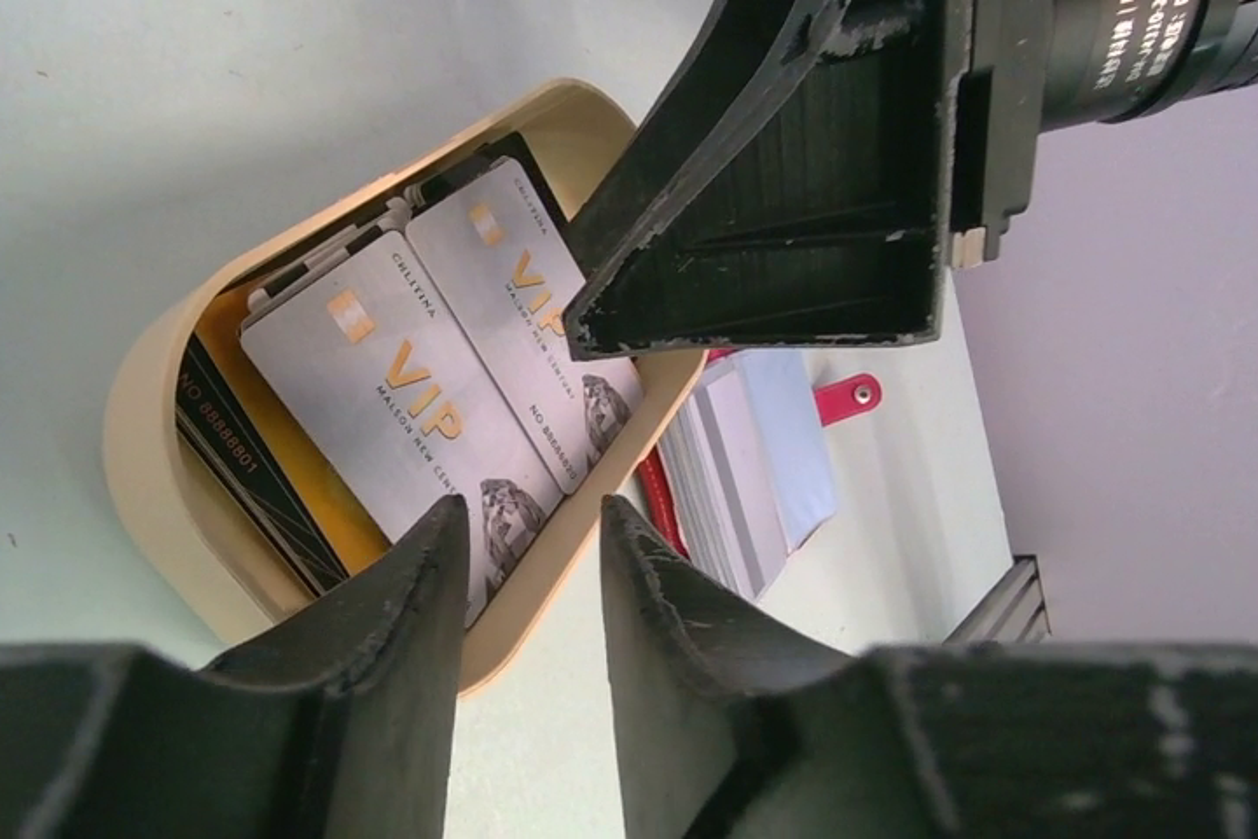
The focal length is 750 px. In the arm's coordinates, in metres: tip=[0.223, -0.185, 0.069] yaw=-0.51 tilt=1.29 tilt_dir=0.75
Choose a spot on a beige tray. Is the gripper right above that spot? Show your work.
Beige tray: at (194, 533)
Spot straight below the gripper: (351, 540)
Gap right in the picture ~ -0.057 m
Gap up in the picture ~ -0.008 m
Picture right, in the arm's axes = (cos(yaw), sin(yaw)) = (cos(-0.51), sin(-0.51)) = (0.873, -0.488)
Picture up, in the arm's axes = (-sin(yaw), cos(yaw)) = (0.488, 0.873)
Move = gap right * picture right + gap up * picture up = -0.057 * (0.873, -0.488) + (-0.008) * (0.488, 0.873) = (-0.054, 0.021) m
New position = tip + move = (0.223, -0.185) + (-0.054, 0.021) = (0.169, -0.164) m
Length of the move = sqrt((-0.054)**2 + 0.021**2) = 0.058 m
Lined up (within 0.02 m)? 0.058 >= 0.02, so no
